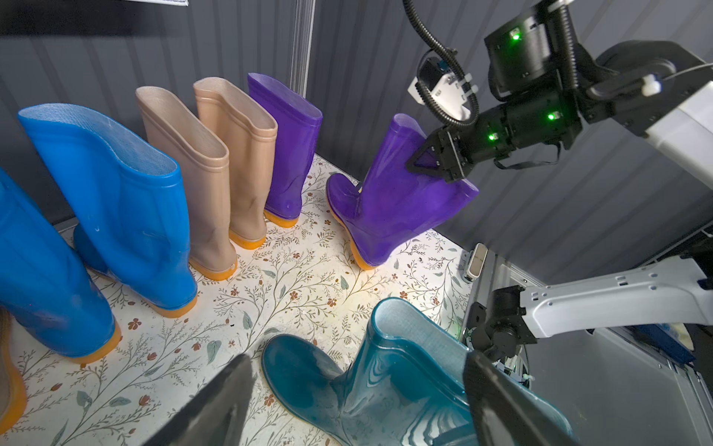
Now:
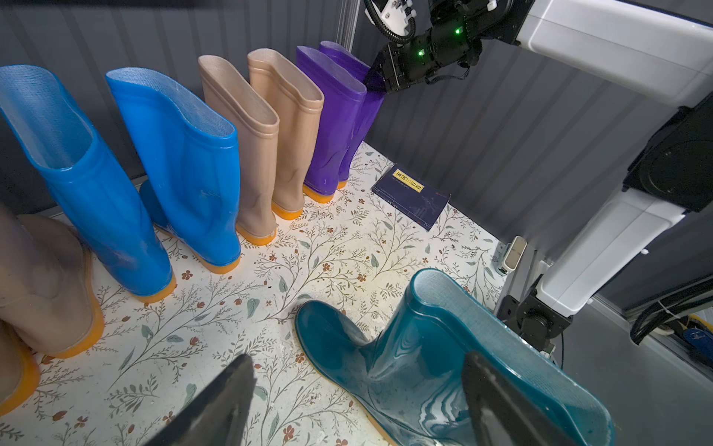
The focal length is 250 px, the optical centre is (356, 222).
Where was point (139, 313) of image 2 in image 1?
[73, 377]
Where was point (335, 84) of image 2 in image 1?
[290, 110]
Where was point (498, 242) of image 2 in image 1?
[462, 250]
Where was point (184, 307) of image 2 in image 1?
[132, 362]
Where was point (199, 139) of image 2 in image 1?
[136, 179]
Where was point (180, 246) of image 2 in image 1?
[125, 291]
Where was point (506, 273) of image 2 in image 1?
[471, 280]
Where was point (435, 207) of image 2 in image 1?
hidden
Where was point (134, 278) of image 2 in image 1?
[65, 339]
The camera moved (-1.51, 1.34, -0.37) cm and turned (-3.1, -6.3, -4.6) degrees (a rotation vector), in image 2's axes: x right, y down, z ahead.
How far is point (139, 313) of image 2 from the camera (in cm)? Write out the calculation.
In image 1: (73, 377)
Lens distortion: small, but non-square pixels can throw off triangulation
Depth ~ 37.8 cm
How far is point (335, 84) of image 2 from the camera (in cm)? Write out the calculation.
In image 1: (290, 110)
Lens distortion: small, but non-square pixels can throw off triangulation
Depth ~ 41.7 cm
